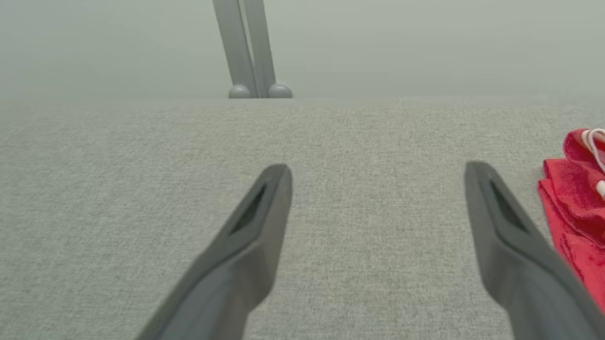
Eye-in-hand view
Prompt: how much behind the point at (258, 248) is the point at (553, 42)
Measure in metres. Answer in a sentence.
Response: The camera's distance to the point at (553, 42) is greater than its distance to the point at (258, 248) by 0.551 meters.

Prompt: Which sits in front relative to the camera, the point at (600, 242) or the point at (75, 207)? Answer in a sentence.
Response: Out of the point at (600, 242) and the point at (75, 207), closest to the camera is the point at (600, 242).

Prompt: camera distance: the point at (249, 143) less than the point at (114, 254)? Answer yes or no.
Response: No.

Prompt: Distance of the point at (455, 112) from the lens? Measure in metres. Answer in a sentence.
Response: From the lens, the point at (455, 112) is about 0.385 meters away.

